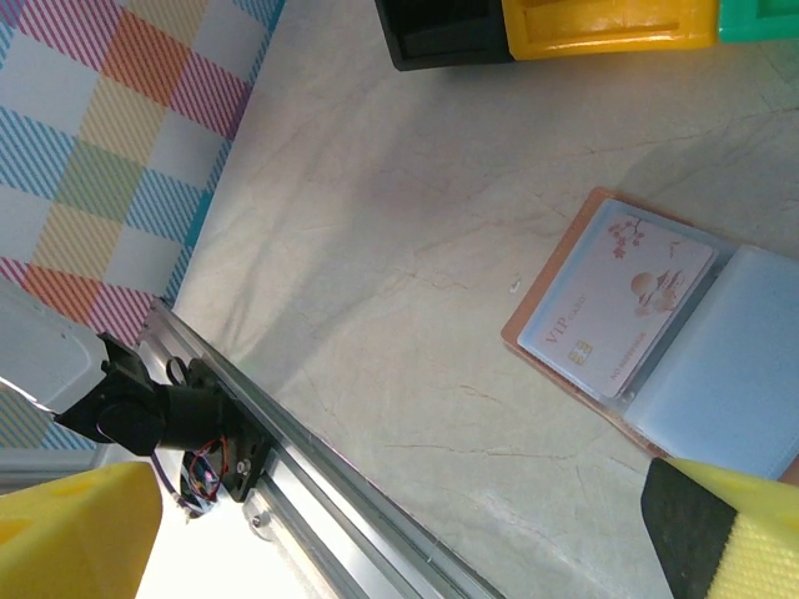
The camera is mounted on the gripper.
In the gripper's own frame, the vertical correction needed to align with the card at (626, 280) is 28 millimetres down.
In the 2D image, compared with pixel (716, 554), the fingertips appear higher.
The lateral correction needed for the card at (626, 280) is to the right.
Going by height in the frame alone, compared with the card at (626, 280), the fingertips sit lower.
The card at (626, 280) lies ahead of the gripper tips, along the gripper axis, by 162 millimetres.
